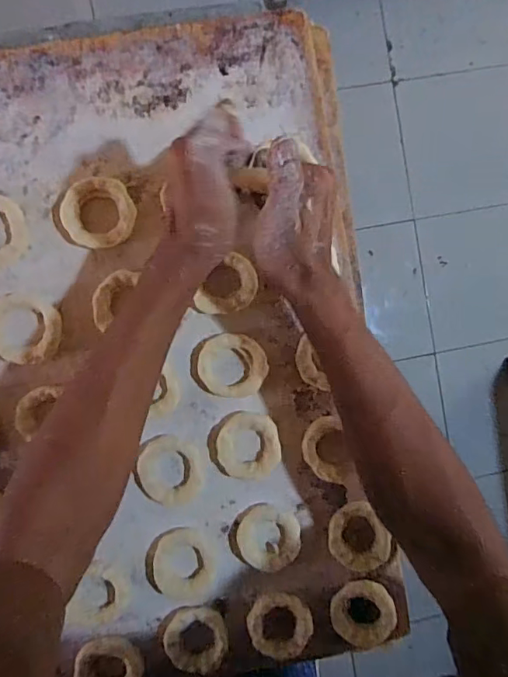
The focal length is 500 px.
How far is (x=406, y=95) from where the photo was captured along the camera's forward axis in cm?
142.1

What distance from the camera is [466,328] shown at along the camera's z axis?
1.488 m

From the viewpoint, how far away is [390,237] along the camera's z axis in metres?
1.408

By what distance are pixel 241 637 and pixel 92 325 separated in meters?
0.328

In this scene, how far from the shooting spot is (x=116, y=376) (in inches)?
13.97

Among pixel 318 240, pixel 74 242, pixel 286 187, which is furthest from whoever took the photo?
pixel 74 242

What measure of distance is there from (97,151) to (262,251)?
0.204 meters

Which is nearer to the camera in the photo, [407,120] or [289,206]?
[289,206]

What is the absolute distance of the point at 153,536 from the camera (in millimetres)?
477

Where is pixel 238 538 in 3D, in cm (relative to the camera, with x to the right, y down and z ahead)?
(-1.4, 18.9, 47.2)

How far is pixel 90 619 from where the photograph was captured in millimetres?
468

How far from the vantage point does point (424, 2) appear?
4.630 feet

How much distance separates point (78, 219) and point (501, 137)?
1427 millimetres

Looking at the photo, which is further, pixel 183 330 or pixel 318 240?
pixel 183 330

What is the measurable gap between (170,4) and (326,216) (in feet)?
4.192

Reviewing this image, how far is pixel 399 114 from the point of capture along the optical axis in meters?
1.427

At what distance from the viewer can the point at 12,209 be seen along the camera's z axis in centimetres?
43.9

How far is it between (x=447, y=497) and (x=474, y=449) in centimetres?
131.4

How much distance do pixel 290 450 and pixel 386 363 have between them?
14.8cm

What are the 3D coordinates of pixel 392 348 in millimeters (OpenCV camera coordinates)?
(411, 29, 1480)

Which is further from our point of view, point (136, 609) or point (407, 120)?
point (407, 120)

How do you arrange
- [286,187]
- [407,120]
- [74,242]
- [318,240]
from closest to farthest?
[286,187], [318,240], [74,242], [407,120]

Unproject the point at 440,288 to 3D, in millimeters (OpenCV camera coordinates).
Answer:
(545, -147, 1462)
